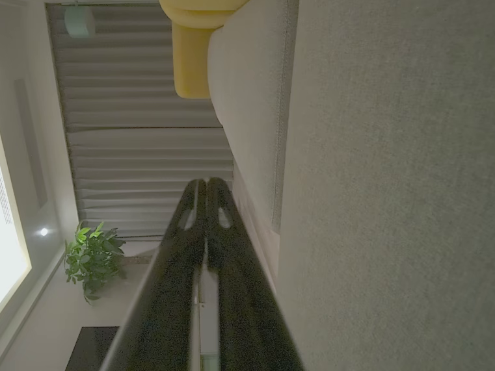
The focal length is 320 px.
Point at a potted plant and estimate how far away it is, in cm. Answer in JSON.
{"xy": [94, 253], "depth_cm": 354.3}
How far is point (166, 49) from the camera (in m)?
3.671
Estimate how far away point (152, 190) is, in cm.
421.0
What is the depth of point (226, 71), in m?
1.229
